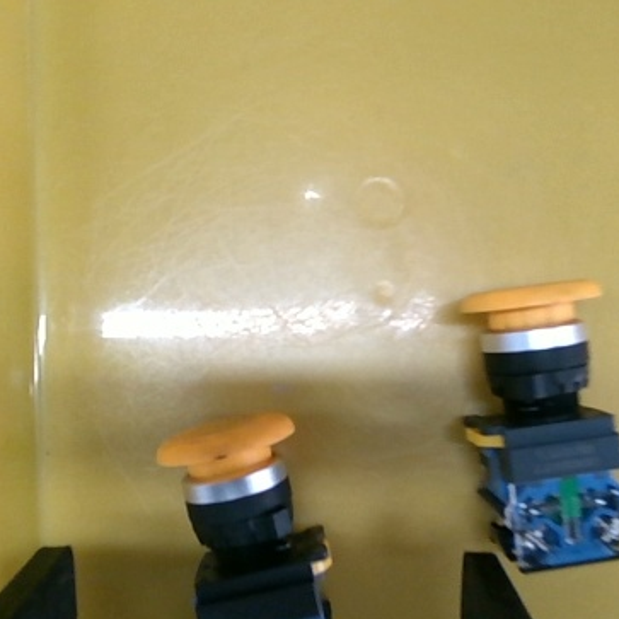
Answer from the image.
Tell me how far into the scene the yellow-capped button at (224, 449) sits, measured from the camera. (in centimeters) 17.9 centimeters.
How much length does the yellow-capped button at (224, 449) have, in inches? 1.4 inches.
